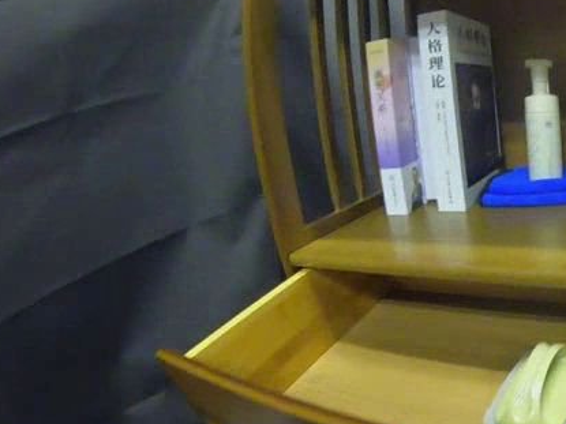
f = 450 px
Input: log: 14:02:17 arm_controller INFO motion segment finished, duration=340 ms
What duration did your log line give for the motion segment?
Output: 340 ms
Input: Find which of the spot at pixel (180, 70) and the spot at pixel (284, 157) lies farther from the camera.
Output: It would be the spot at pixel (180, 70).
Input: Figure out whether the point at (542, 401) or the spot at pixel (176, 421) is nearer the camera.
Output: The point at (542, 401) is closer.
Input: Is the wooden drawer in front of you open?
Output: Yes, it's open.
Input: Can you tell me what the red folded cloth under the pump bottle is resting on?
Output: The folded cloth under the pump bottle is blue, not red, and it rests on the wooden shelf.
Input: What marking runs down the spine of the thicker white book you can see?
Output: Large dark Chinese characters, 人格理论, run down its spine.
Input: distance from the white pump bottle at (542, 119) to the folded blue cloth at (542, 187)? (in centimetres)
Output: That's roughly 10.7 cm.
